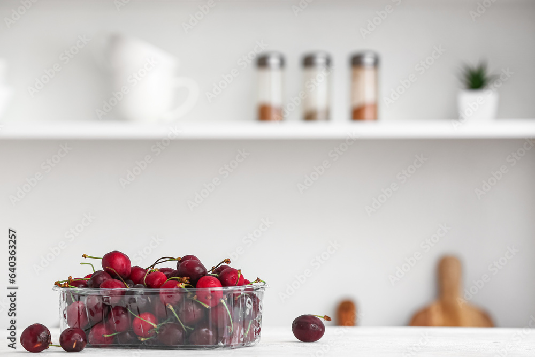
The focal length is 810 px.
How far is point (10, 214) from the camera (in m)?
1.157
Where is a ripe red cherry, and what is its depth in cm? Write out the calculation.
Position in the image: (308, 327)
Opposite edges: (291, 330), (330, 320)
Apparent size = √((330 - 291)² + (330 - 320)²) = 40 px
Actual size ≈ 3.9 cm
Distance from the camera = focal length × actual size / apparent size = 810 × 3.9 / 40 = 79.0 cm
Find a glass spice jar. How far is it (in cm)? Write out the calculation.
Position in the image: (364, 85)
Opposite edges: (364, 120), (366, 51)
Apparent size = √((366 - 364)² + (120 - 51)²) = 69 px
Actual size ≈ 9.1 cm
Distance from the camera = focal length × actual size / apparent size = 810 × 9.1 / 69 = 106.8 cm
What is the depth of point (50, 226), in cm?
115.7
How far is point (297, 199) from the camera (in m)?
1.162
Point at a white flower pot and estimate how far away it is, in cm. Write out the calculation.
Position in the image: (477, 105)
Opposite edges: (457, 106), (497, 104)
Apparent size = √((497 - 457)² + (106 - 104)²) = 40 px
Actual size ≈ 5.4 cm
Distance from the camera = focal length × actual size / apparent size = 810 × 5.4 / 40 = 109.3 cm
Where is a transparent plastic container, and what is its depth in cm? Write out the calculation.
Position in the image: (164, 317)
Opposite edges: (60, 316), (260, 319)
Apparent size = √((260 - 60)² + (319 - 316)²) = 200 px
Actual size ≈ 18.0 cm
Distance from the camera = focal length × actual size / apparent size = 810 × 18.0 / 200 = 72.9 cm
